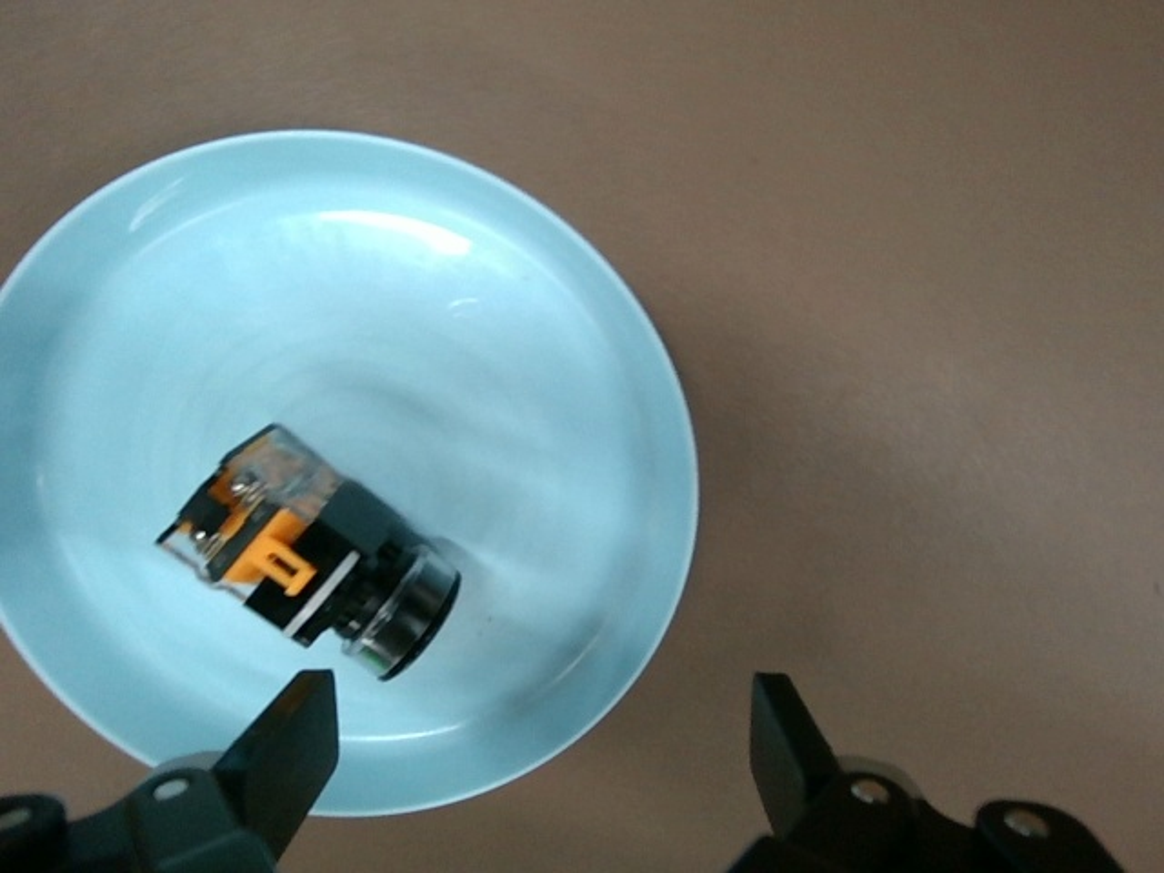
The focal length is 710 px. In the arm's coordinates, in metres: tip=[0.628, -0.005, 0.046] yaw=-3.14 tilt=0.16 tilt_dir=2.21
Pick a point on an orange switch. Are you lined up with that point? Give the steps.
Orange switch: pixel (310, 553)
Going straight down, the gripper lands at: (538, 621)
Offset right in the picture: about -0.054 m
Offset up in the picture: about 0.035 m
Picture right, in the arm's axes = (cos(yaw), sin(yaw)) = (cos(-3.14), sin(-3.14)) = (-1.000, -0.002)
Picture up, in the arm's axes = (-sin(yaw), cos(yaw)) = (0.002, -1.000)
Move = offset right * picture right + offset up * picture up = -0.054 * (-1.000, -0.002) + 0.035 * (0.002, -1.000) = (0.054, -0.035) m
Goal = tip + move = (0.628, -0.005) + (0.054, -0.035) = (0.682, -0.040) m
Length of the move = sqrt(0.054^2 + (-0.035)^2) = 0.064 m
Lined up (within 0.02 m)? 0.064 >= 0.02, so no
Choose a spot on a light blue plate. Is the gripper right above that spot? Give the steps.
Light blue plate: pixel (455, 273)
Going straight down, the gripper lands at: (538, 621)
Offset right in the picture: about -0.018 m
Offset up in the picture: about 0.101 m
Picture right, in the arm's axes = (cos(yaw), sin(yaw)) = (cos(-3.14), sin(-3.14)) = (-1.000, -0.002)
Picture up, in the arm's axes = (-sin(yaw), cos(yaw)) = (0.002, -1.000)
Move = offset right * picture right + offset up * picture up = -0.018 * (-1.000, -0.002) + 0.101 * (0.002, -1.000) = (0.018, -0.101) m
Goal = tip + move = (0.628, -0.005) + (0.018, -0.101) = (0.646, -0.106) m
Length of the move = sqrt(0.018^2 + (-0.101)^2) = 0.103 m
Lined up (within 0.02 m)? 0.103 >= 0.02, so no
